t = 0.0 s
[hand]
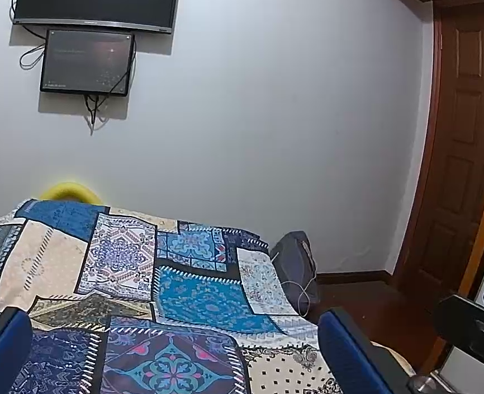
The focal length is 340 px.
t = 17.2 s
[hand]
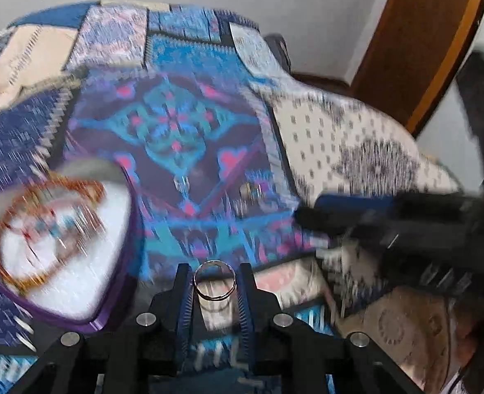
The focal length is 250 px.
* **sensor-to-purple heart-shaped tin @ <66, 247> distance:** 10 centimetres
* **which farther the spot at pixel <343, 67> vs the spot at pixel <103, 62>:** the spot at pixel <343, 67>
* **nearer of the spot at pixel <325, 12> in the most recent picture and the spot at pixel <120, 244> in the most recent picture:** the spot at pixel <120, 244> in the most recent picture
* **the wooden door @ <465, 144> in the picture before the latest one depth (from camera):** 176 centimetres
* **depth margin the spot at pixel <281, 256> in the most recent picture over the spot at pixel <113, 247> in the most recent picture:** 7 centimetres
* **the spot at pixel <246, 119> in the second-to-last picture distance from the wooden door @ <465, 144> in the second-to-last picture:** 136 centimetres
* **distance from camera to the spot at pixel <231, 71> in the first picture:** 162 centimetres
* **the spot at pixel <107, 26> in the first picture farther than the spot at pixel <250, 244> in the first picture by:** 29 centimetres
